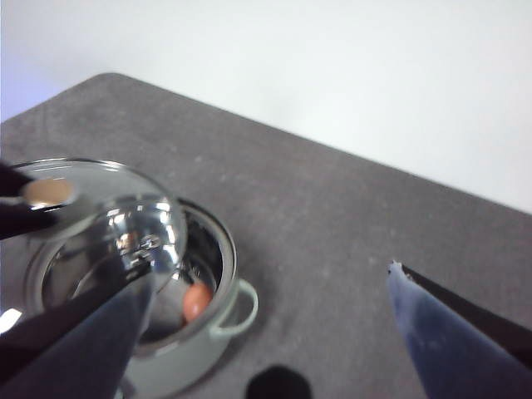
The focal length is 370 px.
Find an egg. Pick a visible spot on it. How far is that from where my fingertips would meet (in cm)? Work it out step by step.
Where the fingertips would meet: at (272, 270), depth ≈ 13.4 cm
Egg: at (197, 301), depth ≈ 46.2 cm
Forward = object depth − fingertip depth = 46.2 − 13.4 = 32.8 cm
Right of the fingertips ≈ -9.2 cm
Down from the fingertips ≈ 10.1 cm
Straight-line distance = √(forward² + right² + down²) = √(32.8² + (-9.2)² + 10.1²) = 35.5 cm
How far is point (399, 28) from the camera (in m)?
0.656
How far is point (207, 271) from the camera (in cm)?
49.8
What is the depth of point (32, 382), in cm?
7.2
